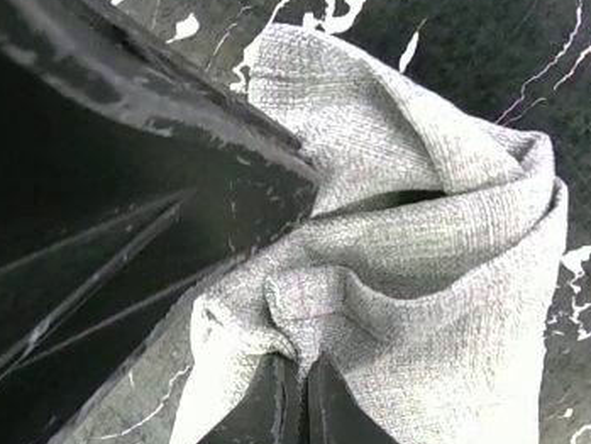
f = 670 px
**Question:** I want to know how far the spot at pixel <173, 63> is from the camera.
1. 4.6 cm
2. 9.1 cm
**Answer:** 2

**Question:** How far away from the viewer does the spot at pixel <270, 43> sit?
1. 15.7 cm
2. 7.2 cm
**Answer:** 1

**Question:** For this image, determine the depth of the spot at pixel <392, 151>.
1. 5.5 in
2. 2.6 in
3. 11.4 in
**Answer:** 1

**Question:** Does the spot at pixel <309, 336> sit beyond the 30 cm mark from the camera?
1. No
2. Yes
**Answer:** 1

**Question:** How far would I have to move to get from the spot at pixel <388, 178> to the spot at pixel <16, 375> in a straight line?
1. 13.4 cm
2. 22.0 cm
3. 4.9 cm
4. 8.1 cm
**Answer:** 4

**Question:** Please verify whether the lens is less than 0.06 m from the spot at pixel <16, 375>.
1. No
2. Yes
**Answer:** 1

